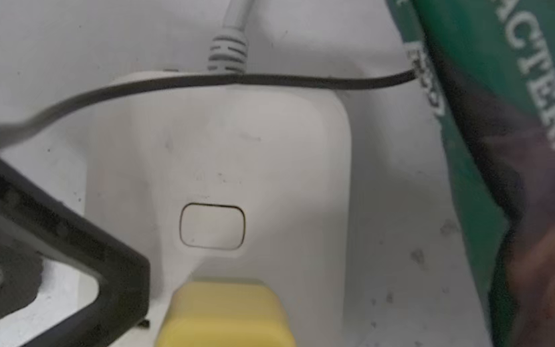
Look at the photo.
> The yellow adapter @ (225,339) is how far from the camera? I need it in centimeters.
7.9 centimeters
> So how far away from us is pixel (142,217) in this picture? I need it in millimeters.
136 millimeters
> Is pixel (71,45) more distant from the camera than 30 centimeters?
No
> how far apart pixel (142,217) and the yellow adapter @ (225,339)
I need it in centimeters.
6.8 centimeters
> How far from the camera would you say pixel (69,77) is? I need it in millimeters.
148 millimeters
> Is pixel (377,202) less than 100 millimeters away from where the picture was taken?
No
